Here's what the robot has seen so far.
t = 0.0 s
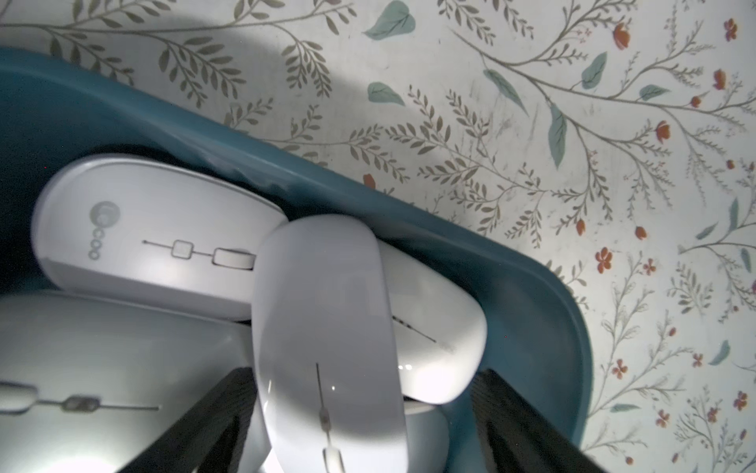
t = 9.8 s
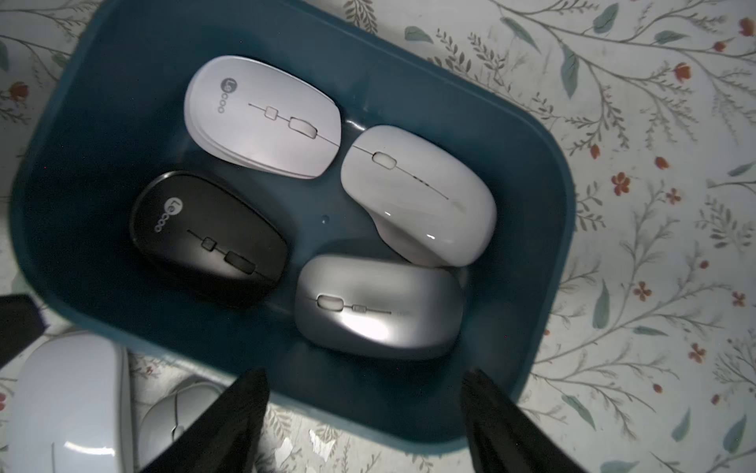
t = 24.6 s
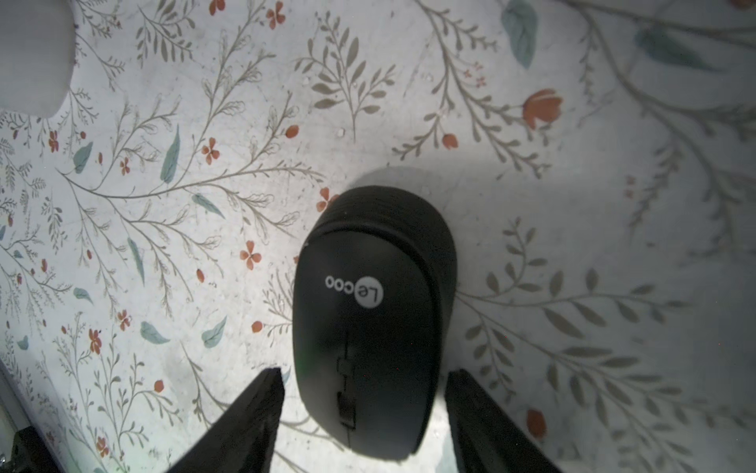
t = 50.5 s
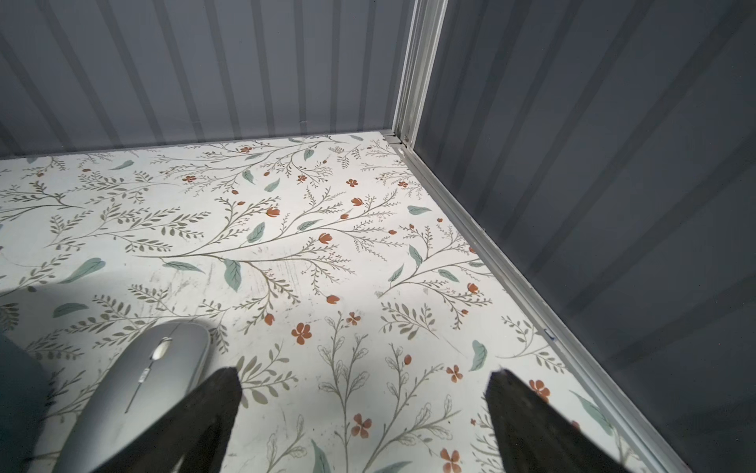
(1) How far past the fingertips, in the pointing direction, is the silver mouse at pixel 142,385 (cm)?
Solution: 4.7cm
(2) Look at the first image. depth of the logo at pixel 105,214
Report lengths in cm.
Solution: 9.8cm
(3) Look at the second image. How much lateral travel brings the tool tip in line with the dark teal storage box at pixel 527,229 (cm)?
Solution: Right: 9.3cm
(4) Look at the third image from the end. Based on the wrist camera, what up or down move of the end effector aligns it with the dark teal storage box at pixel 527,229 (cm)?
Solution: Up: 2.0cm
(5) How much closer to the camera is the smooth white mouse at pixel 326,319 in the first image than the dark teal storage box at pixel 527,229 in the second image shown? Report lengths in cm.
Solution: 6.0cm
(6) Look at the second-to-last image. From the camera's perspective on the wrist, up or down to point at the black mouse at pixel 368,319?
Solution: Up
